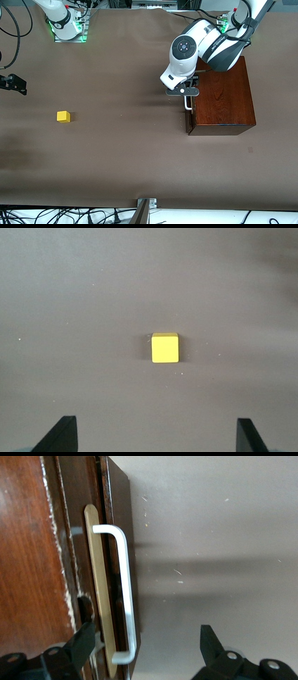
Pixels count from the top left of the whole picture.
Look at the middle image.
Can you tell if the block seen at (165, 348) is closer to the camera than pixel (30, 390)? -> yes
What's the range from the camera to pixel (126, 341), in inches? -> 22.4 in
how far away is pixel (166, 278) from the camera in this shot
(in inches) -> 21.1 in
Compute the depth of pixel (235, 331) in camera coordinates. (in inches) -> 21.4 in
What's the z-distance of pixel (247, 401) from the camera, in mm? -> 568 mm
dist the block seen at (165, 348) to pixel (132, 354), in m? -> 0.090 m
